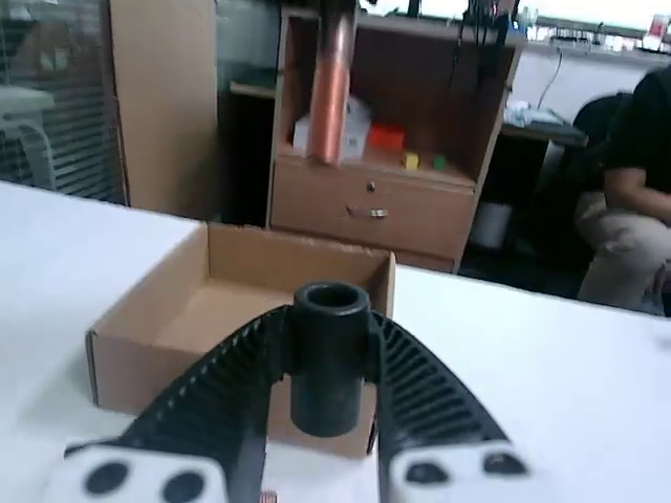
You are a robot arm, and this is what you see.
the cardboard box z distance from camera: 9.1 inches
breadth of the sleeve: 0.8 inches
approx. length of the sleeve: 1.7 inches
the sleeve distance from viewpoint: 4.8 inches
